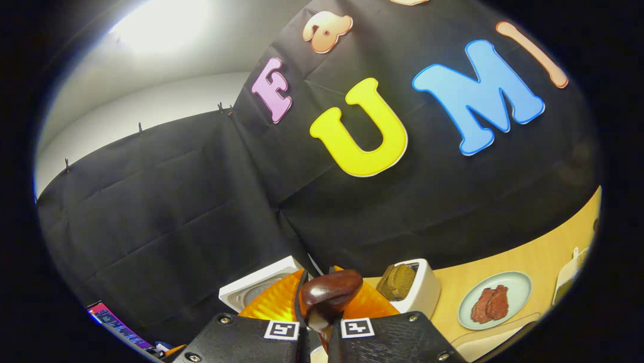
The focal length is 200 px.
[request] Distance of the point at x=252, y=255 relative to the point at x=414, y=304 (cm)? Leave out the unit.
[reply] 79
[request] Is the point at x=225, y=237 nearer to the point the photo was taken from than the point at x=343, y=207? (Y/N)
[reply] N
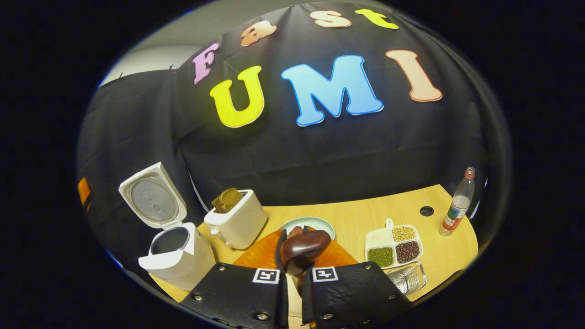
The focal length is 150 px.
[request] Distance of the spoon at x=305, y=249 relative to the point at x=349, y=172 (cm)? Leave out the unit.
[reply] 53
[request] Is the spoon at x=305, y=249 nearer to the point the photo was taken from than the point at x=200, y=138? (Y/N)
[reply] Y
